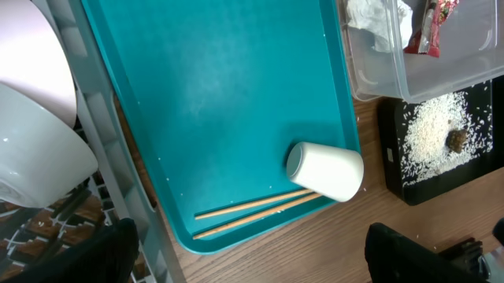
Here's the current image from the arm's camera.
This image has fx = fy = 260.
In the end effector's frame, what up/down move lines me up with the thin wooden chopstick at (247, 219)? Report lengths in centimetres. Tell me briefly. Move the gripper 19.8 cm down.
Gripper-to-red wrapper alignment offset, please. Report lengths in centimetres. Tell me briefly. Translate 26.2 cm right and 4.5 cm up.
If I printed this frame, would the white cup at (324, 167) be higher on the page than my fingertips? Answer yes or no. Yes.
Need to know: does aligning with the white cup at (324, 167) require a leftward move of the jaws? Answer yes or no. no
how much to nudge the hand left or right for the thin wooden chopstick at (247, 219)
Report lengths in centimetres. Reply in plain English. 0.8 cm left to line up with the thin wooden chopstick at (247, 219).
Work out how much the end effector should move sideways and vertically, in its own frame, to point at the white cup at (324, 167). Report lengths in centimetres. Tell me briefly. Go 9.4 cm right and 10.5 cm down.
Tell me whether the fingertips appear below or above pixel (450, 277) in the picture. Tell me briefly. In the picture, the fingertips are above pixel (450, 277).
